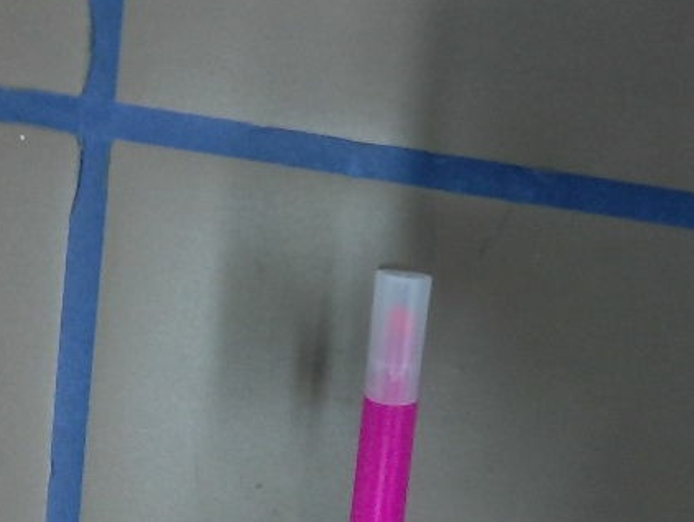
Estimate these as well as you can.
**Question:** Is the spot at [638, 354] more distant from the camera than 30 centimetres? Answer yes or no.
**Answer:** no

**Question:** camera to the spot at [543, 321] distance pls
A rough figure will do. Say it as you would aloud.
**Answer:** twenty centimetres

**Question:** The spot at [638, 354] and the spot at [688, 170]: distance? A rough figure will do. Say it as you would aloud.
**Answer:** five centimetres

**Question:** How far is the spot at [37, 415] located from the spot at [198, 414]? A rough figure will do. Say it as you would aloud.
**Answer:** five centimetres

